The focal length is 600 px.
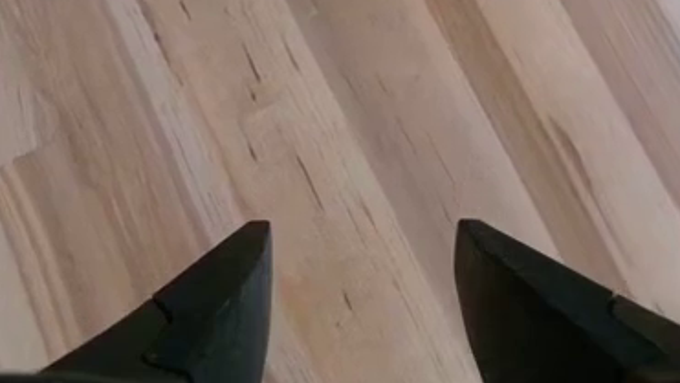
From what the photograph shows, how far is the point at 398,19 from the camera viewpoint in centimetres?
20.3

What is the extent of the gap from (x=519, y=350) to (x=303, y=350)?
0.395ft

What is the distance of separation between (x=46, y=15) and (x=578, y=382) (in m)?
0.196

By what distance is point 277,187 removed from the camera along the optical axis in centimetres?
19.7

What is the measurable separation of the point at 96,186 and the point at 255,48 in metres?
0.070

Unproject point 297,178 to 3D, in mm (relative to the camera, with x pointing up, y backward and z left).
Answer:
(4, -197, 14)

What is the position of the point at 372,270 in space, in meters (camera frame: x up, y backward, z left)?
(-0.025, -0.197, -0.011)

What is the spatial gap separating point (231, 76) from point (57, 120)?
6.0cm

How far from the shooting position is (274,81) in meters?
0.199

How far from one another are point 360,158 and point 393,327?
5.6cm

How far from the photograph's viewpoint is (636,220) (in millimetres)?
205

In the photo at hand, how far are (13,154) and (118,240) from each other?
45 mm

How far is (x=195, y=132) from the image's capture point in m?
0.196

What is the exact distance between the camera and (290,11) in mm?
201

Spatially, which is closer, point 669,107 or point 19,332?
point 19,332

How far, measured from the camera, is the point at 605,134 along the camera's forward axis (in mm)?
206

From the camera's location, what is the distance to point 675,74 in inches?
8.23

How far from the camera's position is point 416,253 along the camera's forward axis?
199mm

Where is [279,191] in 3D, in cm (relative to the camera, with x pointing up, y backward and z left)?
(0.0, -19.7, 2.0)
